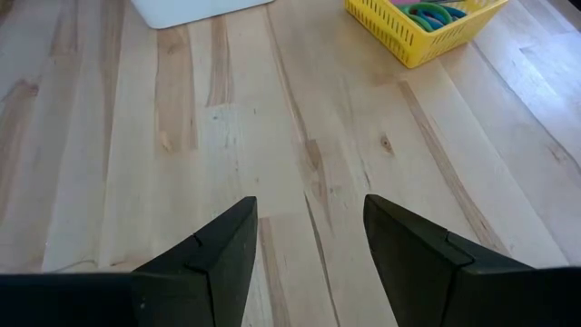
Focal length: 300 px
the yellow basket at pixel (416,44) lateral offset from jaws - Right by 11.4 centimeters.
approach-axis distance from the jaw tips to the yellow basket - 21.6 centimeters.
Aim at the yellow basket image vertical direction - Up.
